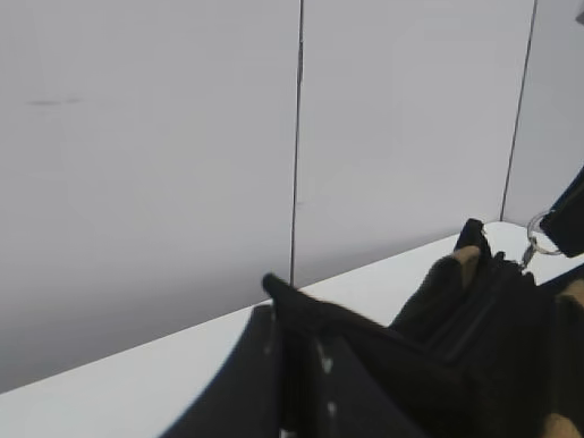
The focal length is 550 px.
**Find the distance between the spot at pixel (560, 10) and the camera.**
about 77.0 cm

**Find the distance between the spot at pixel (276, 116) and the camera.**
about 60.6 cm

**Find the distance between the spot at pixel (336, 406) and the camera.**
about 8.1 cm

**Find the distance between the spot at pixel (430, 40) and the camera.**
about 69.7 cm

